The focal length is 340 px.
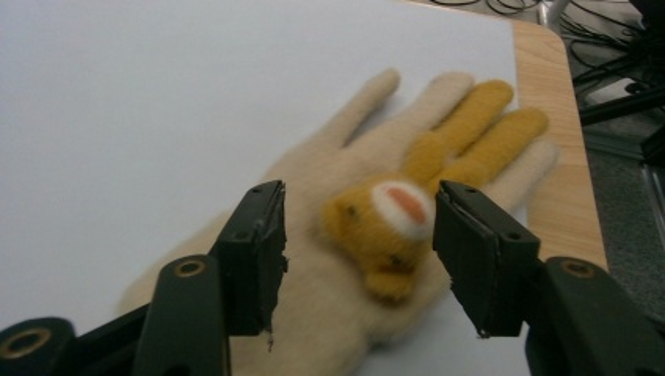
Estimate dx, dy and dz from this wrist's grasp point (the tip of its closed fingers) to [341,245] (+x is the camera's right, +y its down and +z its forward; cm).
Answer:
(-0.5, 1.7, 2.6)

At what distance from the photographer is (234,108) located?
20.1 centimetres

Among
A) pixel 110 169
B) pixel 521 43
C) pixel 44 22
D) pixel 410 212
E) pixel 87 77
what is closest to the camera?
pixel 410 212

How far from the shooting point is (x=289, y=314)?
0.128 metres

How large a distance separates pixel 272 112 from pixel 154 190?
0.254ft

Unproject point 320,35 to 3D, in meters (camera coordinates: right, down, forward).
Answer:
(-0.008, -0.110, 0.246)

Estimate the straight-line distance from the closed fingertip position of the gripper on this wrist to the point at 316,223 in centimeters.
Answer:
3.4

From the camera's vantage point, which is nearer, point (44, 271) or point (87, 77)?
point (44, 271)

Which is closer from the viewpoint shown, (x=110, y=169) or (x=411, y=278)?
(x=411, y=278)

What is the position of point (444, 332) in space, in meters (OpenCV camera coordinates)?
(0.047, 0.061, 0.143)

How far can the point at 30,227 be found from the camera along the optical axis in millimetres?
151

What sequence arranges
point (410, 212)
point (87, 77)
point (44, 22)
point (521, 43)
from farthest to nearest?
1. point (521, 43)
2. point (44, 22)
3. point (87, 77)
4. point (410, 212)

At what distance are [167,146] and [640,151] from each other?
58.27 inches

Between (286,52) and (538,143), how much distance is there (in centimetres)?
16.5

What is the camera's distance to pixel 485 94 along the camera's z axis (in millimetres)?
183

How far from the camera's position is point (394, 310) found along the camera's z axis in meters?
0.134

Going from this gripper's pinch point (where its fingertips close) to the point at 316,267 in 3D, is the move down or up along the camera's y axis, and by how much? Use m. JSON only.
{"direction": "down", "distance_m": 0.025}

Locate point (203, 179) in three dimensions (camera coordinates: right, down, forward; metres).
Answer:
(-0.065, -0.004, 0.172)

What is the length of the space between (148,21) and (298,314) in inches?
9.06

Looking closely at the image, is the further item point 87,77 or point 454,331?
point 87,77

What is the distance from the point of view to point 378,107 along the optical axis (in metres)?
0.211

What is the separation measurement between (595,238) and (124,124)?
0.258 m

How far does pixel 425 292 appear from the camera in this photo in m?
0.136

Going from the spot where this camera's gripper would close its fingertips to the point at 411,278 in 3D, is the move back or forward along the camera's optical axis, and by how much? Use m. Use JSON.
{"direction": "forward", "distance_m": 0.021}

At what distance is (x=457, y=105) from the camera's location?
0.596 ft

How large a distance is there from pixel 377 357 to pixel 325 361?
0.082ft

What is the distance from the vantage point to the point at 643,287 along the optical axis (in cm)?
87.8
